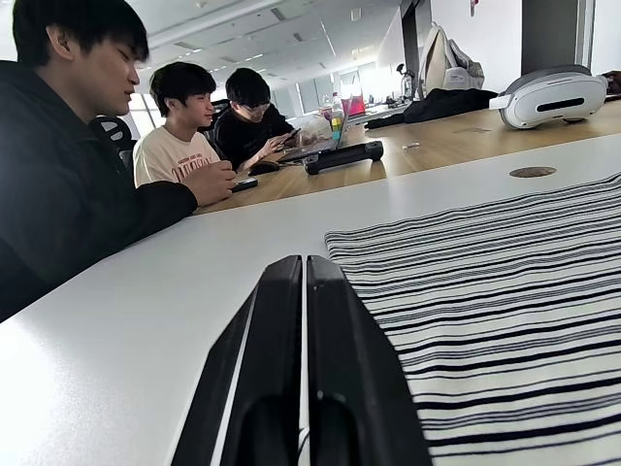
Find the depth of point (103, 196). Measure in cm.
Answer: ~50.7 centimeters
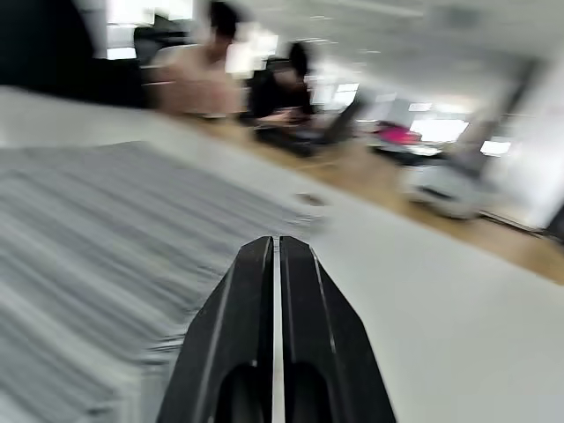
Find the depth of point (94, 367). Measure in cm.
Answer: ~12.8 centimeters
